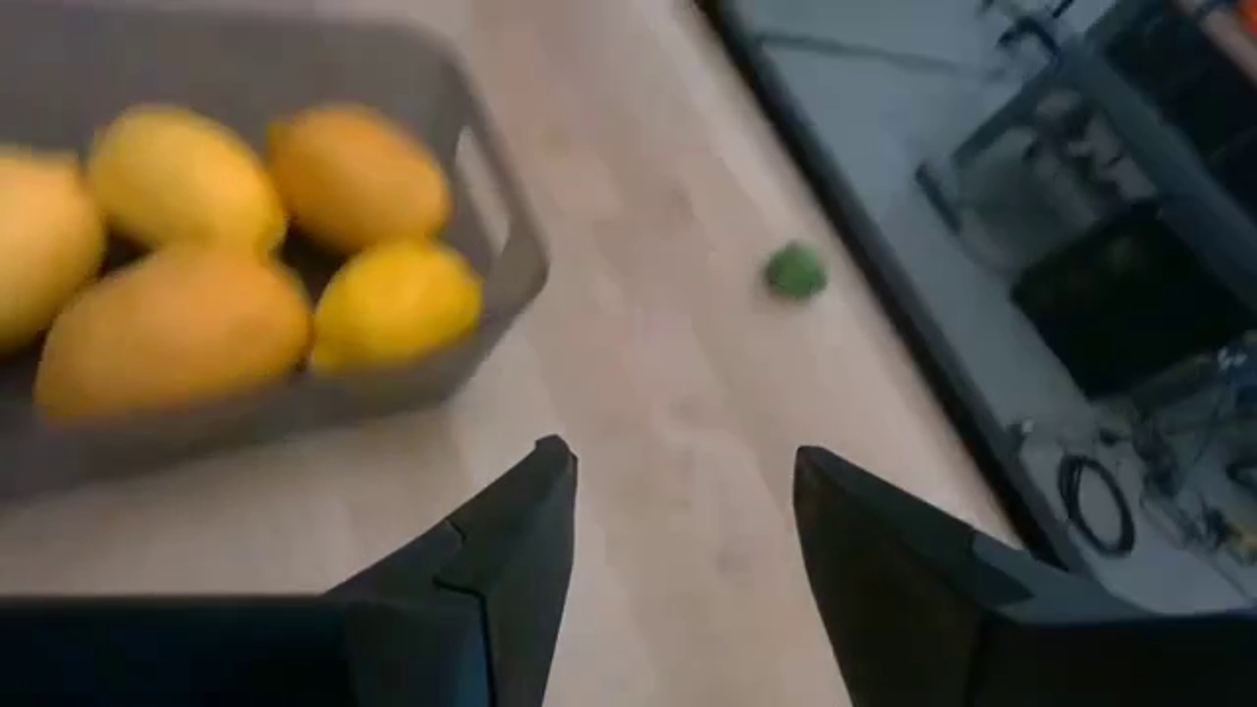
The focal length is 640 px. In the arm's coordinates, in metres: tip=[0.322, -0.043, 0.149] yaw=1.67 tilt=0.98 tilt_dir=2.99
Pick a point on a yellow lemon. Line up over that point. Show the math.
Yellow lemon: pixel (181, 185)
Going straight down, the gripper lands at: (511, 624)
Error right in the image ≈ -0.141 m
Error up in the image ≈ 0.121 m
Image right, in the arm's axes = (cos(yaw), sin(yaw)) = (cos(1.67), sin(1.67)) = (-0.099, 0.995)
Image up, in the arm's axes = (-sin(yaw), cos(yaw)) = (-0.995, -0.099)
Move = error right × image right + error up × image up = -0.141 × (-0.099, 0.995) + 0.121 × (-0.995, -0.099) = (-0.106, -0.152) m
New position = tip + move = (0.322, -0.043) + (-0.106, -0.152) = (0.216, -0.195) m
Distance to move = √((-0.106)² + (-0.152)²) = 0.185 m
Lined up before the move (within 0.02 m)? 0.185 ≥ 0.02, so no
